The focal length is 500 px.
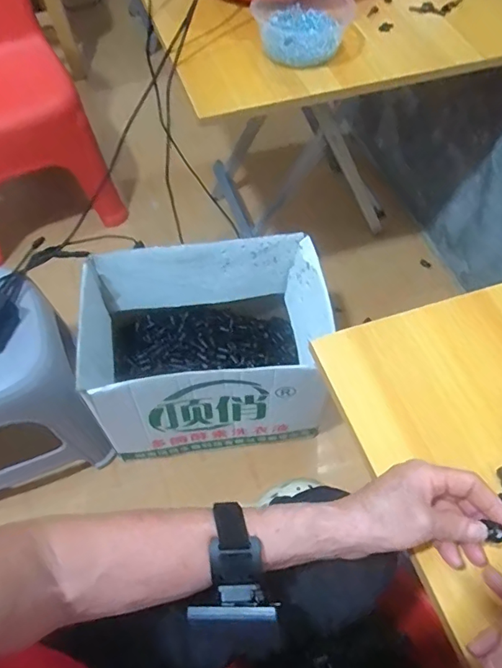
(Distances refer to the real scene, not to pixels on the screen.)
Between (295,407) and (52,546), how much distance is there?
58.0cm

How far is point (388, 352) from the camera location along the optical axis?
49.6 cm

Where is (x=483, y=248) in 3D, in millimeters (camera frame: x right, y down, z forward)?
(488, -173, 1090)

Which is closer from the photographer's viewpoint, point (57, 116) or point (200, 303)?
point (200, 303)

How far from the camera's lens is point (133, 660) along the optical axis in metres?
0.385

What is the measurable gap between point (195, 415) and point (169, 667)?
44.8 cm

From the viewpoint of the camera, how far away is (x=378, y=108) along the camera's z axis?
1.460 metres

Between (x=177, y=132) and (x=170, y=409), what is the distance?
0.793 m

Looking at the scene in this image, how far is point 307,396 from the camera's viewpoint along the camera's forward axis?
2.686 feet

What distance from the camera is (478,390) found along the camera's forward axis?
47.7 cm

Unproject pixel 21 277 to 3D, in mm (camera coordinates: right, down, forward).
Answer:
(-365, -85, 790)

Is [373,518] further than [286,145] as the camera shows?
No

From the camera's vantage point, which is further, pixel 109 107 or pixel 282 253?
pixel 109 107

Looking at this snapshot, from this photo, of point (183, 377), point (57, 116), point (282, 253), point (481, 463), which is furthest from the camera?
point (57, 116)

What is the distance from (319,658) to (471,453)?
18.43 inches

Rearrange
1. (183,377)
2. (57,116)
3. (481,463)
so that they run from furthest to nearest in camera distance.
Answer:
(57,116) → (183,377) → (481,463)

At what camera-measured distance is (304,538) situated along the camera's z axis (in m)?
0.339

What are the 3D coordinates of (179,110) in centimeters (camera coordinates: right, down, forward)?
(-17.3, -51.8, 123.1)

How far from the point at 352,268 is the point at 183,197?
488 mm

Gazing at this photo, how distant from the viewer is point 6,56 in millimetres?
1136

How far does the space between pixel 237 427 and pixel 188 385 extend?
0.172 meters

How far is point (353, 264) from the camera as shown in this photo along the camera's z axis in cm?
128.5

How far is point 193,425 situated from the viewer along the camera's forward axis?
85.1cm
